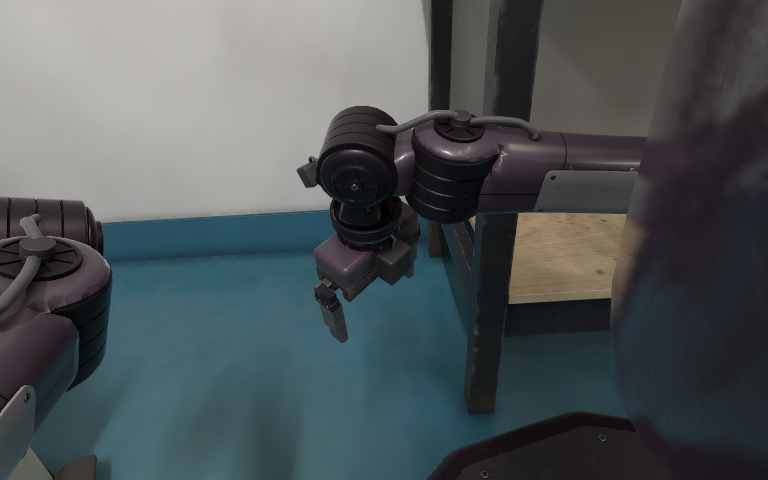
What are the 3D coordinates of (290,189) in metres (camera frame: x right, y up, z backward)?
(-0.250, 0.135, -1.135)

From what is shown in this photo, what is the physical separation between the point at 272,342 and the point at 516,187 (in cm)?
70.1

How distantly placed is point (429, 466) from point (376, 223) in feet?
1.461

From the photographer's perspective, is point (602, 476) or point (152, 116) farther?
point (152, 116)

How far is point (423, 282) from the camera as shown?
41.42 inches

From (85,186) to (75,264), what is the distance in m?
1.079

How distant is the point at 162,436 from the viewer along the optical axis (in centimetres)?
70.5

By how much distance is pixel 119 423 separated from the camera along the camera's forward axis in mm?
732

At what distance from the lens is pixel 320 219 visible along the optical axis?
1.169 metres

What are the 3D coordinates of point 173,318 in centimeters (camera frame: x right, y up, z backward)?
(-48.5, -18.1, -97.5)

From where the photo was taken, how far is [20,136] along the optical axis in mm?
1040

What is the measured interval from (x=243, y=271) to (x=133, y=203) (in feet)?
1.142

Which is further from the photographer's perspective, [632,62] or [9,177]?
[9,177]

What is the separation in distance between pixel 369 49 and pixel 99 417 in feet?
2.993

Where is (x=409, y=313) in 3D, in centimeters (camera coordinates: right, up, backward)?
(5.7, -16.5, -95.1)

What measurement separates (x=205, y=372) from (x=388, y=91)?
2.424ft

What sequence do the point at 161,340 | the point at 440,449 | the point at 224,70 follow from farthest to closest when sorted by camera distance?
the point at 224,70 → the point at 161,340 → the point at 440,449

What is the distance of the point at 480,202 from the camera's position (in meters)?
0.345

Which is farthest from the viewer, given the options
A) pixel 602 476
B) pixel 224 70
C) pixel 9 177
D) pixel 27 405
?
pixel 9 177

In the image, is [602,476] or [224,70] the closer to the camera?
[602,476]

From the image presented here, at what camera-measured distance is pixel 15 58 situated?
955 mm

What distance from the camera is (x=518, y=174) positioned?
32.5 centimetres

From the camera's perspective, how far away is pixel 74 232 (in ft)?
0.931
